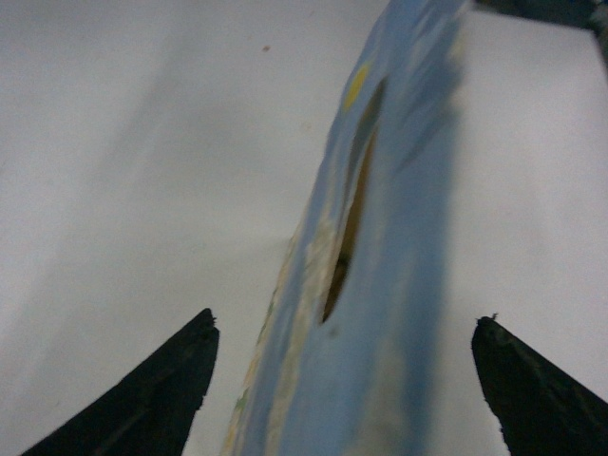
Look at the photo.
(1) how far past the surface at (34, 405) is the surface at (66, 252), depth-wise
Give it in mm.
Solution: 38 mm
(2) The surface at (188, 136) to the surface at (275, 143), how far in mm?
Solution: 59 mm
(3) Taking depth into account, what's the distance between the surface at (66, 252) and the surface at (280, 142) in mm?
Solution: 146 mm
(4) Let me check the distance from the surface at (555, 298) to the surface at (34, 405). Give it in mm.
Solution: 288 mm
